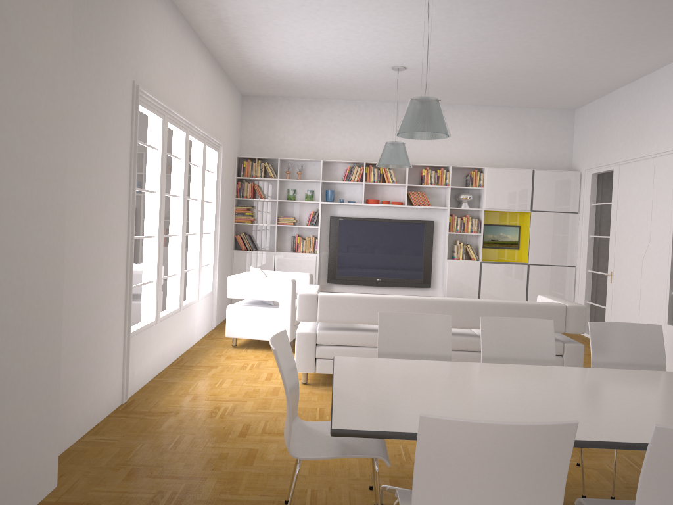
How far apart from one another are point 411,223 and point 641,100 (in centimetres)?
360

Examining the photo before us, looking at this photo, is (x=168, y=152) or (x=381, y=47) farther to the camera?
(x=381, y=47)

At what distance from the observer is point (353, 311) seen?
5271 mm

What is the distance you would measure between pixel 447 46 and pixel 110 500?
543 cm

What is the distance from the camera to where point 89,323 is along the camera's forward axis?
154 inches

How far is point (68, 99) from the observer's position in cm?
309

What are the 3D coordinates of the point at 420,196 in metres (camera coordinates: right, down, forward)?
(1.32, -0.68, 9.11)

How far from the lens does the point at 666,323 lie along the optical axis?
21.4ft

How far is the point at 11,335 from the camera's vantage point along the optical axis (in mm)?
2641

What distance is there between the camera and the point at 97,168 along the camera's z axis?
3.93 metres

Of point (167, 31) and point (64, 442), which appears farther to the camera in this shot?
point (167, 31)

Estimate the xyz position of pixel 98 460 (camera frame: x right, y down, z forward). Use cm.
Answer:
(-143, 133, 351)

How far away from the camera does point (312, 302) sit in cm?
527

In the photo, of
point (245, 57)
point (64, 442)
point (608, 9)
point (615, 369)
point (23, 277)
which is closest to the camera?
point (23, 277)

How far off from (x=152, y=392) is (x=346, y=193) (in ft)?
16.9

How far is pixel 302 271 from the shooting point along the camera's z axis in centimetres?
909

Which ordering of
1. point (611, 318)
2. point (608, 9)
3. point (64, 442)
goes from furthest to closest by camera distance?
point (611, 318) → point (608, 9) → point (64, 442)

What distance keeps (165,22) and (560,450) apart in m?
4.88

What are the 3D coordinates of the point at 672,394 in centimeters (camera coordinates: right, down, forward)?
(165, 76, 286)

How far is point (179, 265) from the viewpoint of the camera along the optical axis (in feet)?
20.2

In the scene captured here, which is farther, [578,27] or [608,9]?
[578,27]

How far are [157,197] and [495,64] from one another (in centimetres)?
432

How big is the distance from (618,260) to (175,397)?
5939 mm
